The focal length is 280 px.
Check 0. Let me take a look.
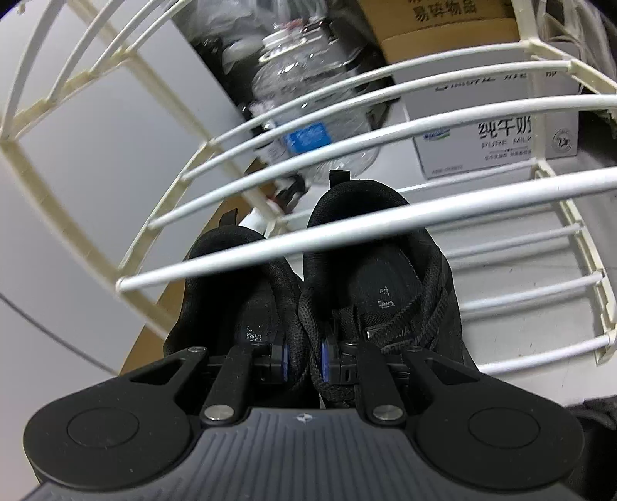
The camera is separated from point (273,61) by 37.2 cm.
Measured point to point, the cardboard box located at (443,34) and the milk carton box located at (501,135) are 22.3 cm apart.
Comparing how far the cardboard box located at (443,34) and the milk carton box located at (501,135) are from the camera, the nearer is the milk carton box.
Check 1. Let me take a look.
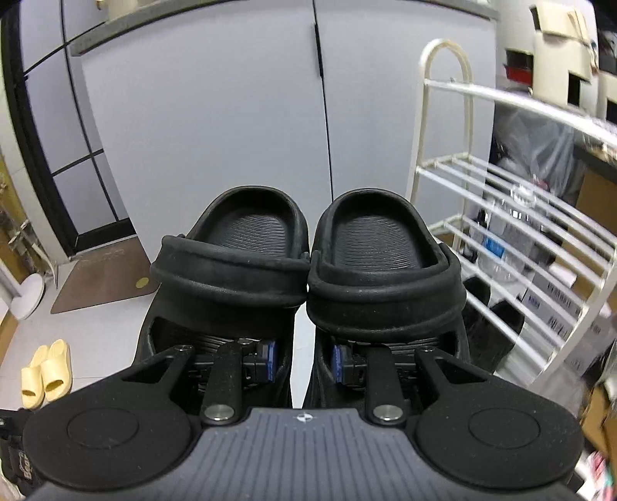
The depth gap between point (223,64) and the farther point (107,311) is 37.2 cm.
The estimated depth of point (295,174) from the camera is 60.5 cm.
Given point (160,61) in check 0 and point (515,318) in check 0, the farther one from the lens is point (160,61) in check 0.
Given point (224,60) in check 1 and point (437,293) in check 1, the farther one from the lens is point (224,60) in check 1.
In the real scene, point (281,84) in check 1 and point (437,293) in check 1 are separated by 52.9 cm, point to point.
